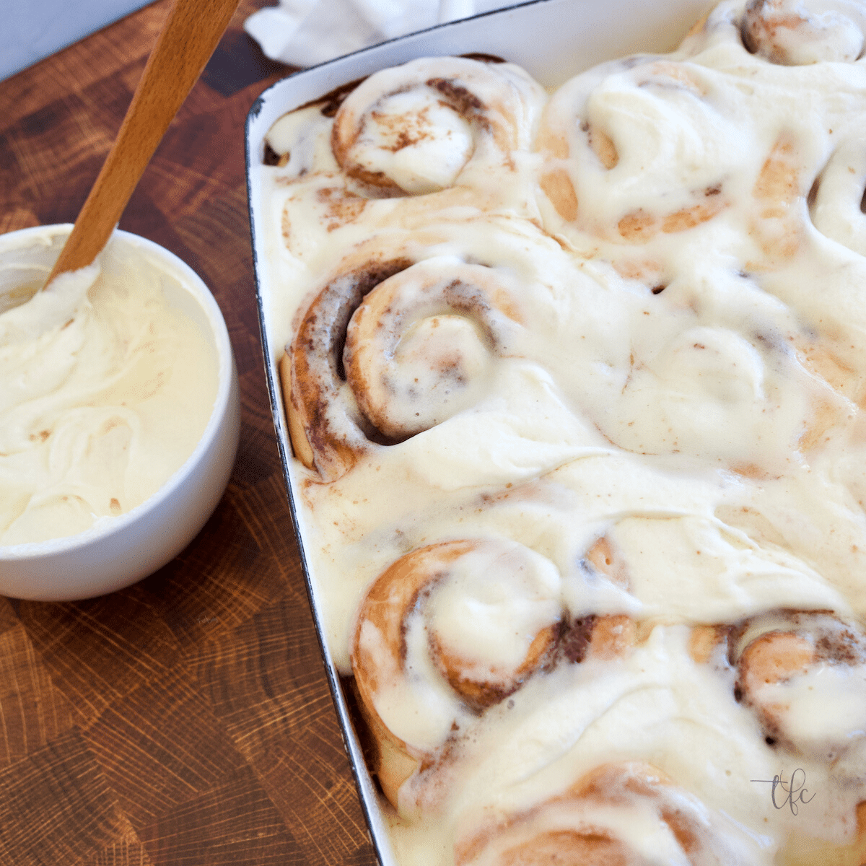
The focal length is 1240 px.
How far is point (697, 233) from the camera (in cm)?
41.6
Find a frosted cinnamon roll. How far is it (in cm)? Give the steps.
Position in the image: (458, 645)
Edges: (364, 715), (557, 572)
Apparent span = sqrt((557 - 364)^2 + (715 - 572)^2) = 240 px
Real span: about 7.0 cm
Distance = focal length * real span / apparent span = 1240 * 7.0 / 240 = 36.2 cm
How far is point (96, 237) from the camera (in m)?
0.462
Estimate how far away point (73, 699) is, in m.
0.450
